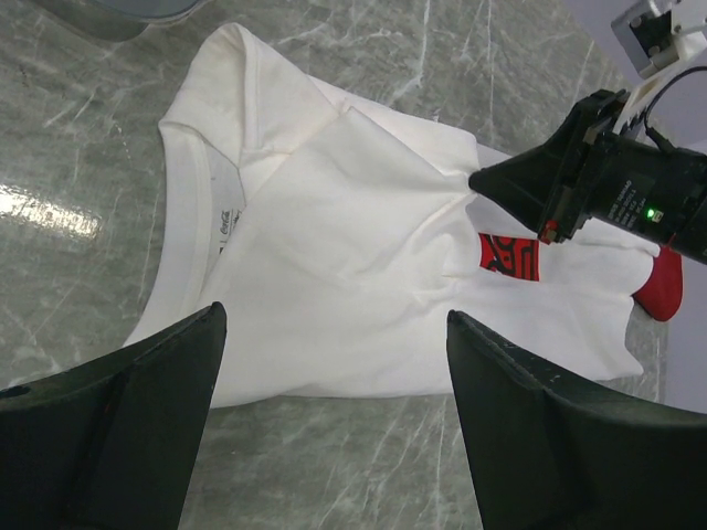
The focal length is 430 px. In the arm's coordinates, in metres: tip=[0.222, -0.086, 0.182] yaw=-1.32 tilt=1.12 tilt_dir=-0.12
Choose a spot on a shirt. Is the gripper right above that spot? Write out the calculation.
Shirt: at (331, 243)
Spot straight below the gripper: (191, 317)
Error right in the image ~ 0.109 m
Error up in the image ~ 0.061 m
Image right, in the arm's axes = (cos(yaw), sin(yaw)) = (cos(-1.32), sin(-1.32)) = (0.248, -0.969)
Image up, in the arm's axes = (-sin(yaw), cos(yaw)) = (0.969, 0.248)
Move = error right * image right + error up * image up = 0.109 * (0.248, -0.969) + 0.061 * (0.969, 0.248) = (0.086, -0.090) m
New position = tip + move = (0.222, -0.086) + (0.086, -0.090) = (0.308, -0.176) m
Length of the move = sqrt(0.086**2 + (-0.090)**2) = 0.124 m
Lined up (within 0.02 m)? 0.124 >= 0.02, so no
